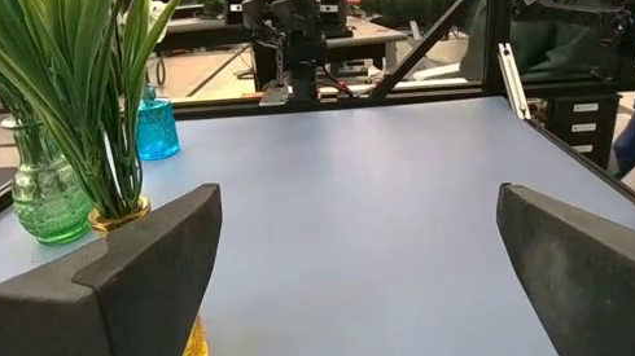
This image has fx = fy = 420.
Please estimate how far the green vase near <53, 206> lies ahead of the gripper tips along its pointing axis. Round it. Approximately 0.27 m
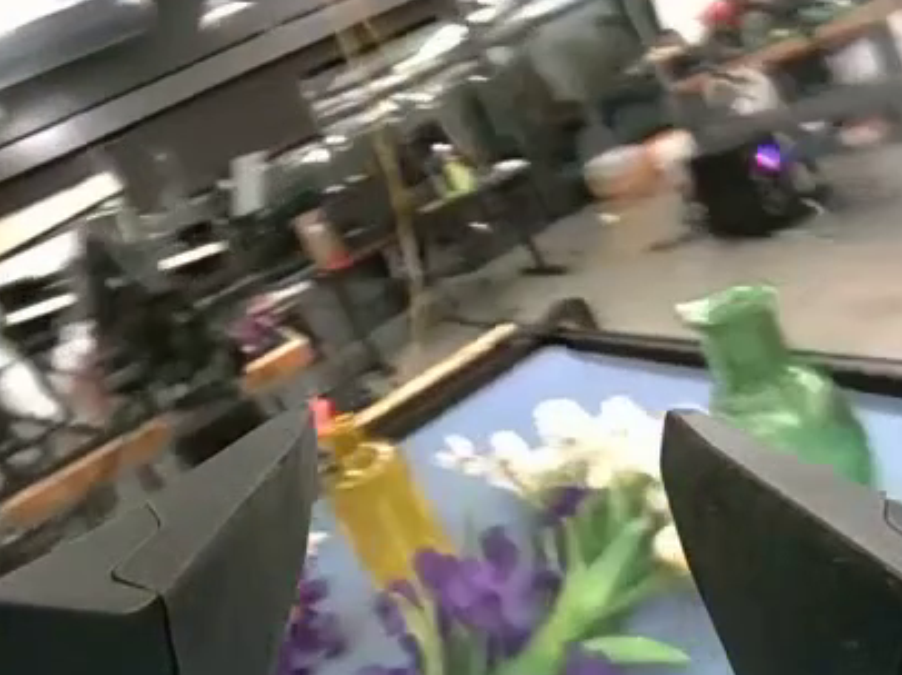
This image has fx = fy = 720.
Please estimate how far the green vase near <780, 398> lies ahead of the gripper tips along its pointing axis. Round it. Approximately 0.21 m
